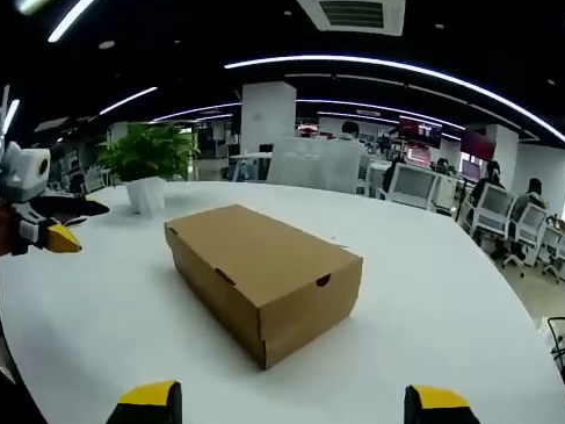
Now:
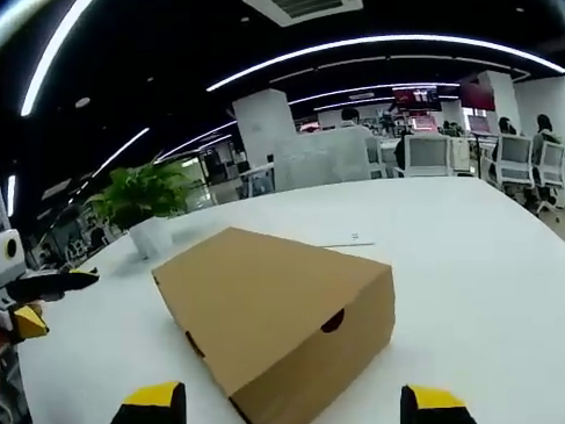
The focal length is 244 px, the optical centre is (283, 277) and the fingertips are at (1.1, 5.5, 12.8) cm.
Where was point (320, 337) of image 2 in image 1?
[313, 288]
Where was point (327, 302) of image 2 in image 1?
[319, 269]
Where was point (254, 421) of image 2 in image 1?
[252, 342]
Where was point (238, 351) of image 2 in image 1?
[260, 283]
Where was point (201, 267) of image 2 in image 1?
[217, 229]
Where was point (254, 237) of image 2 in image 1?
[258, 216]
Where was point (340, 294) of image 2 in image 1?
[328, 266]
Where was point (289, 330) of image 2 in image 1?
[294, 279]
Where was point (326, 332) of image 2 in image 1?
[318, 286]
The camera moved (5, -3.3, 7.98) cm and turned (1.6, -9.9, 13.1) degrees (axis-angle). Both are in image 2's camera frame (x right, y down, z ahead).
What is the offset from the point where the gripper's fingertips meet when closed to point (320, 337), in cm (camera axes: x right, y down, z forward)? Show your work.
Match in image 1: (313, 288)
Lens distortion: small
Without the rotation = (313, 288) rotated by (-1.6, 9.9, -13.1) degrees = (359, 283)
Disparity in y = 283 - 337 = -54 px
Pixels from centre = 283 - 277 = 6 px
Depth = (focal length × move down - pixels from centre × move ahead) / disparity = (244 × (-3.3) - 6 × 7.98) / (-54) = (-805.2 - 47.88) / (-54) = -853.08 / (-54) = 15.8 cm
Right of the camera ≈ 2.5 cm
Down from the camera ≈ 4.0 cm
From the fingertips = (right, down, depth) - fingertips = (2.5, 4.0, 15.8) - (1.1, 5.5, 12.8) = (1.4, -1.5, 3.0) cm
Between the fingers? no
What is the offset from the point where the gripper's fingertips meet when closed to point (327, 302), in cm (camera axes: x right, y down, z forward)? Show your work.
Match in image 1: (319, 269)
Lens distortion: small
Without the rotation = (319, 269) rotated by (-1.6, 9.9, -13.1) degrees = (361, 262)
Disparity in y = 262 - 302 = -40 px
Pixels from centre = 262 - 277 = -15 px
Depth = (focal length × move down - pixels from centre × move ahead) / disparity = (244 × (-3.3) - (-15) × 7.98) / (-40) = (-805.2 - (-119.7)) / (-40) = -685.5 / (-40) = 17.1 cm
Right of the camera = (x - centre x) × depth / focal length = (327 - 283) × 17.1 / 244 = 3.1 cm
Down from the camera = (y - centre y) × depth / focal length = (302 - 277) × 17.1 / 244 = 1.8 cm
From the fingertips = (right, down, depth) - fingertips = (3.1, 1.8, 17.1) - (1.1, 5.5, 12.8) = (2.0, -3.7, 4.3) cm
Between the fingers? no
